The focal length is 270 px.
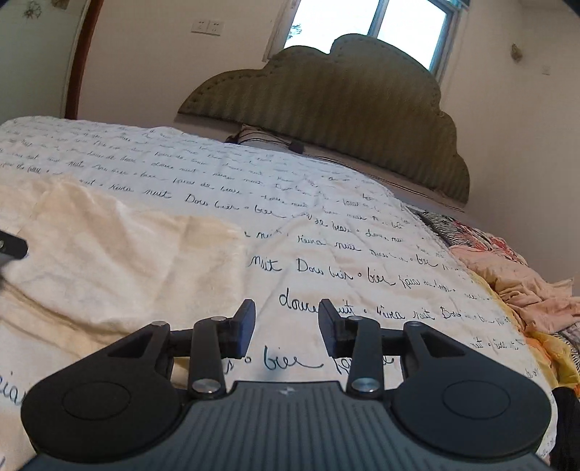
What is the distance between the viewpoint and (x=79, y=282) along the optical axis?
0.607 feet

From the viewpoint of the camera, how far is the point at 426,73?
52.20 inches

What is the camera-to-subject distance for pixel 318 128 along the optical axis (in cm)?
145.9

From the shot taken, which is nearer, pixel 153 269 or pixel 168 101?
pixel 153 269

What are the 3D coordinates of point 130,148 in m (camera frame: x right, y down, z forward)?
(-0.352, -0.212, 0.499)

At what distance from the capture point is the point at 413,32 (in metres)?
1.25

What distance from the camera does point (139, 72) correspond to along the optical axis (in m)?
1.15

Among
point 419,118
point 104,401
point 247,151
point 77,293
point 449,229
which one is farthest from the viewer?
point 419,118

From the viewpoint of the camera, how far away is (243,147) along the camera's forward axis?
0.77m

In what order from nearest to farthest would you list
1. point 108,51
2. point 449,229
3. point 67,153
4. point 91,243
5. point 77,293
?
1. point 77,293
2. point 91,243
3. point 67,153
4. point 449,229
5. point 108,51

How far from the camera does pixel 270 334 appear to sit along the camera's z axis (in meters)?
0.22

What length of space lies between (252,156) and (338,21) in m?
1.28

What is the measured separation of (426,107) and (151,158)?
5.546 feet

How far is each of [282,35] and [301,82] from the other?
0.33 m

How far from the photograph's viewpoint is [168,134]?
0.66m

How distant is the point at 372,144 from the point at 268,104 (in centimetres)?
67.9

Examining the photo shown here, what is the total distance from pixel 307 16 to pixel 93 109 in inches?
55.71

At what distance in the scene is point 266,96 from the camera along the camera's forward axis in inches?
52.22

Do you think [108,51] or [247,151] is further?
[108,51]

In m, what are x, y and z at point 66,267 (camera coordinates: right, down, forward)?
(-0.208, 0.022, 0.190)

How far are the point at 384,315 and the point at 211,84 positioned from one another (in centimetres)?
145.3

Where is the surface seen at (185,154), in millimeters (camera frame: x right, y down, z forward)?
(-233, -202, 556)

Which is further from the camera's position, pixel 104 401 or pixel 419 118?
pixel 419 118
